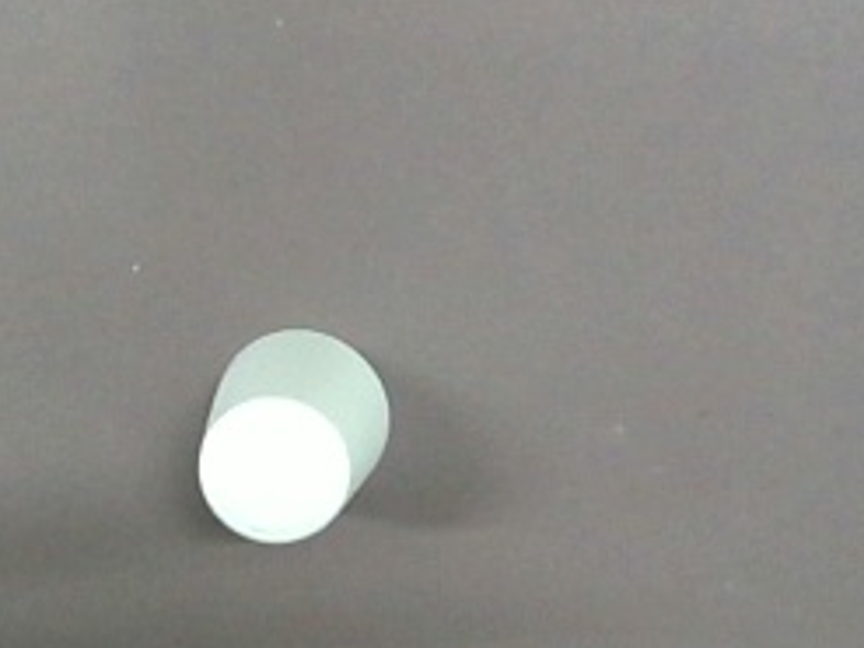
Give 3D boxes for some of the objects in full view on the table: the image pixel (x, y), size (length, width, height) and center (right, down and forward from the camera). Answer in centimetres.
1. white round object: [299, 418], [6.4, 6.2, 8.7], [-5.1, 4.0, 54.3] cm

